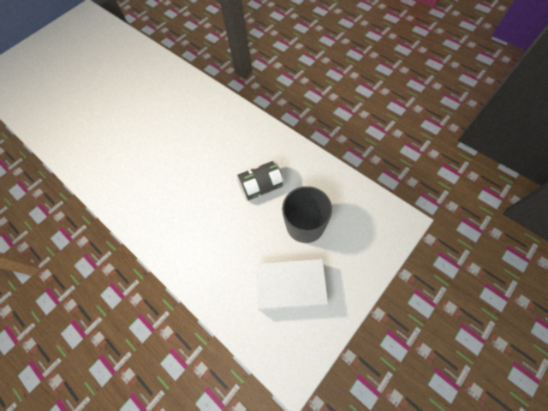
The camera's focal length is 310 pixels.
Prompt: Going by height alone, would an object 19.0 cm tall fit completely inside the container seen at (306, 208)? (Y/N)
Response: N

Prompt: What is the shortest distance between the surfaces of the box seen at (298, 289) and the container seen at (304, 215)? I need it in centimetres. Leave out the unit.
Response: 5.0

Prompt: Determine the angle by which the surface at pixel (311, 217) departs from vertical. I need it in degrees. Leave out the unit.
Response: 90

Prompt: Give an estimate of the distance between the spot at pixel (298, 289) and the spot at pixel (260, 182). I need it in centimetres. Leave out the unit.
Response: 27.2

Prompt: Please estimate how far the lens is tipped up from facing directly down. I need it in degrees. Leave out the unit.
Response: 24

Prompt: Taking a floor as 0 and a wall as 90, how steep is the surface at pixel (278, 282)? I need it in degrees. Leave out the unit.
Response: 0

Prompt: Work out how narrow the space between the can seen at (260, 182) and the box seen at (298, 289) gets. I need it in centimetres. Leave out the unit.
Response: 17.0

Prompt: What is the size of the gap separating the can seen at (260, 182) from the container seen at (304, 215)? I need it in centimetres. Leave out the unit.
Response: 5.7

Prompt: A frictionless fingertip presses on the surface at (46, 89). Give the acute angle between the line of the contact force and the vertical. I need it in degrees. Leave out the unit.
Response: 0

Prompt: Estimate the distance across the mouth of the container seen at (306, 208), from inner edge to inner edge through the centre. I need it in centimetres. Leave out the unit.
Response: 10.4

